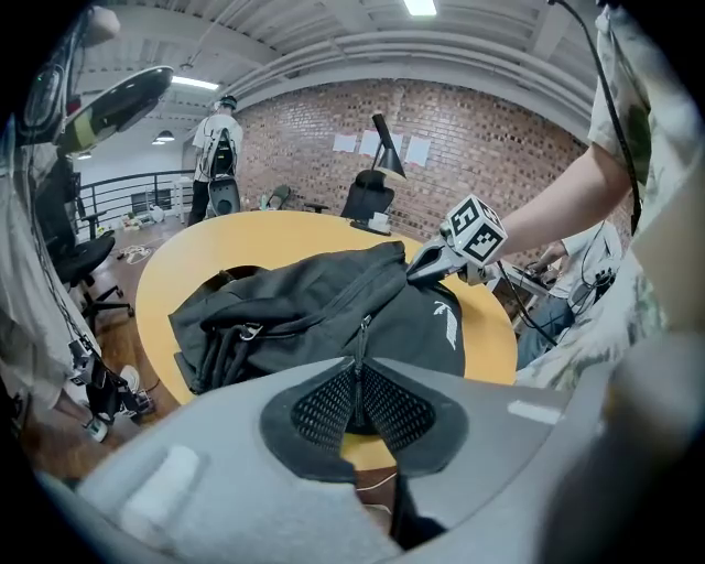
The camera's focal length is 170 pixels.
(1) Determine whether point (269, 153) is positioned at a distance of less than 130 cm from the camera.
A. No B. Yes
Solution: A. No
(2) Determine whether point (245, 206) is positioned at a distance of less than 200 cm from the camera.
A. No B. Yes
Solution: A. No
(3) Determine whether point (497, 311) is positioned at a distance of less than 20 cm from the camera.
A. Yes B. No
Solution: B. No
